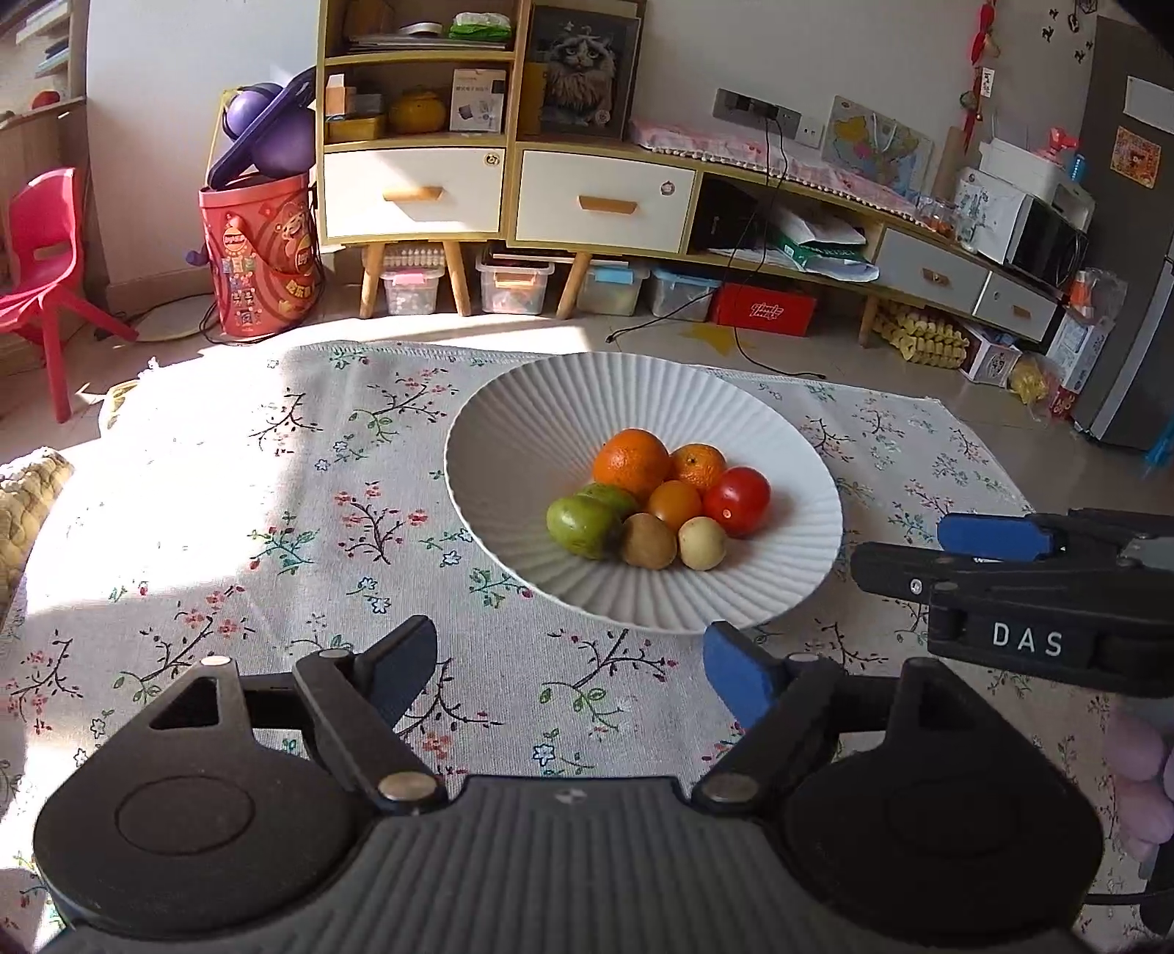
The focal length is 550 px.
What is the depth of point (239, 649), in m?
0.21
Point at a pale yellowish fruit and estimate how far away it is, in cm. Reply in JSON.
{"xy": [701, 544], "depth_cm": 24.5}
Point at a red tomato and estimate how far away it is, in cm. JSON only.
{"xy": [736, 500], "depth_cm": 26.1}
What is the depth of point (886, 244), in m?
1.11
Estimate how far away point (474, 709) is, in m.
0.21
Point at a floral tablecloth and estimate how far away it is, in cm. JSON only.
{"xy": [309, 513], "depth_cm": 27.1}
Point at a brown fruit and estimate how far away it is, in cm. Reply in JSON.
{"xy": [648, 542], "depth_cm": 24.7}
